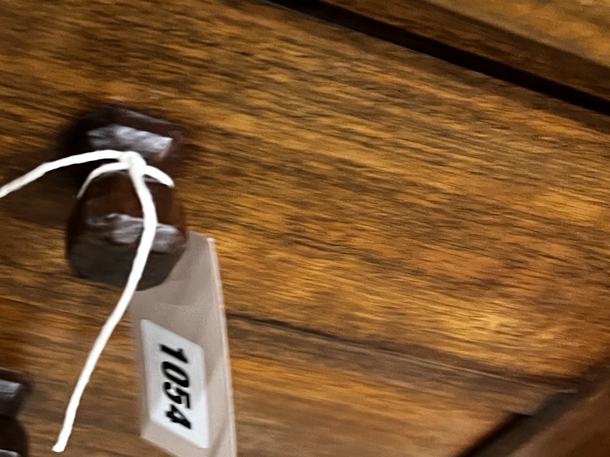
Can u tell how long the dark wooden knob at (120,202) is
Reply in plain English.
Maybe 1.6 in.
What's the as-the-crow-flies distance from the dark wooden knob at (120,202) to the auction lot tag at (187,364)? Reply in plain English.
About 2.2 in.
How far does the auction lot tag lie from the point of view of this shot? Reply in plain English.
Maybe 16.7 in.
